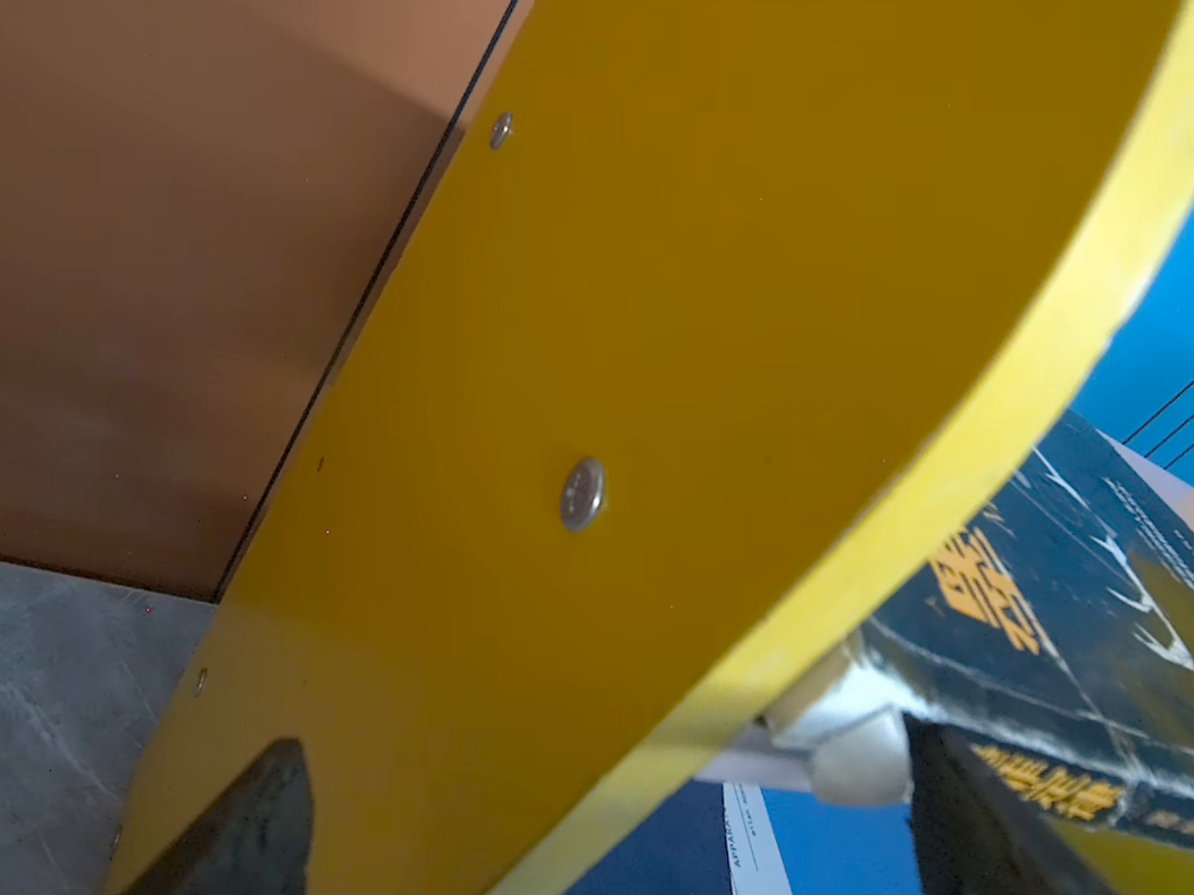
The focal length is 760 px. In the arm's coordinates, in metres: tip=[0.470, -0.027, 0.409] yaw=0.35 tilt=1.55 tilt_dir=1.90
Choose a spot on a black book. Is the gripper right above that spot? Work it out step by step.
Black book: at (1122, 655)
Going straight down, the gripper lands at: (609, 785)
Gap right in the image ≈ 0.094 m
Gap up in the image ≈ 0.038 m
Image right, in the arm's axes = (cos(yaw), sin(yaw)) = (cos(0.35), sin(0.35)) = (0.939, 0.343)
Image up, in the arm's axes = (-sin(yaw), cos(yaw)) = (-0.343, 0.939)
Move = gap right * image right + gap up * image up = 0.094 * (0.939, 0.343) + 0.038 * (-0.343, 0.939) = (0.075, 0.068) m
Target = tip + move = (0.470, -0.027) + (0.075, 0.068) = (0.545, 0.041) m
Distance to move = sqrt(0.075^2 + 0.068^2) = 0.101 m
Lined up (within 0.02 m)? 0.101 >= 0.02, so no
